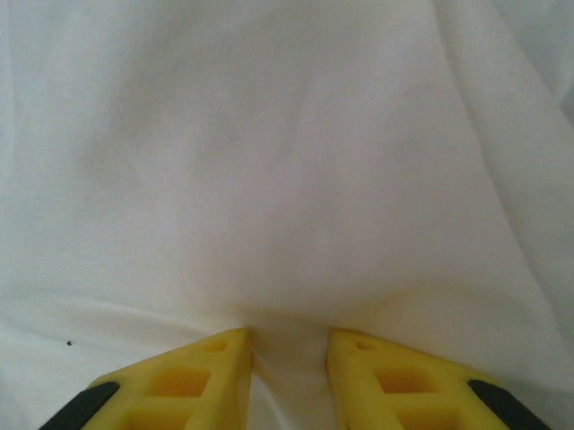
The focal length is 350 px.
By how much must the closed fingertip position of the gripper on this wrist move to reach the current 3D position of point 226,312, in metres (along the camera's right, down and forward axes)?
(-0.020, -0.005, 0.013)

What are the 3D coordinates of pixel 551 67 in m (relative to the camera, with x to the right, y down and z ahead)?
(0.047, -0.026, 0.063)

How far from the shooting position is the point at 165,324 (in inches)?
4.72

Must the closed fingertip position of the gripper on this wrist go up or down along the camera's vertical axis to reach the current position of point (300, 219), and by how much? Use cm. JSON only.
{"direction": "up", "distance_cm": 3.3}

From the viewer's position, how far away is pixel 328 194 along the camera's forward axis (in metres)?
0.086

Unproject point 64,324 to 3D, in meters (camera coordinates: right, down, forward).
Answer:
(-0.096, 0.048, 0.147)

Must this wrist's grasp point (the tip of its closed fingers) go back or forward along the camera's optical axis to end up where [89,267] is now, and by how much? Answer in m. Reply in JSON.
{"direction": "forward", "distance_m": 0.038}

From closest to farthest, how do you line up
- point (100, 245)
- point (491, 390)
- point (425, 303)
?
point (491, 390) < point (425, 303) < point (100, 245)

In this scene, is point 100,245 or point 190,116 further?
point 100,245

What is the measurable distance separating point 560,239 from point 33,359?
0.208m

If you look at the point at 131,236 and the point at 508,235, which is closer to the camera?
the point at 508,235

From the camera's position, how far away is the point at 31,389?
17.0 cm

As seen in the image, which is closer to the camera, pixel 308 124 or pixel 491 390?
pixel 491 390

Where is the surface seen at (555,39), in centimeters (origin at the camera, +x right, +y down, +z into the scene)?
(4.7, -3.1, 6.2)

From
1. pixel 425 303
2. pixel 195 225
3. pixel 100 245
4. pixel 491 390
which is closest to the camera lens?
pixel 491 390

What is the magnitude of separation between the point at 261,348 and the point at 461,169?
0.070m

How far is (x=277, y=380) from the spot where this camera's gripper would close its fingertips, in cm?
1.4

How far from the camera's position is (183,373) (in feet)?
0.231

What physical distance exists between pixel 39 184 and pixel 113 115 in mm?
51

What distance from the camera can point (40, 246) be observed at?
143mm

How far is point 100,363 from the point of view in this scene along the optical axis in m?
0.141

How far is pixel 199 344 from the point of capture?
0.079 metres

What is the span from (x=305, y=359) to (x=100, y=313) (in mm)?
86

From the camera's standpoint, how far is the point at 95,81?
11.2 centimetres

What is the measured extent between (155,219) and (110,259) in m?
0.029

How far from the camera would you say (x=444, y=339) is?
0.081 metres
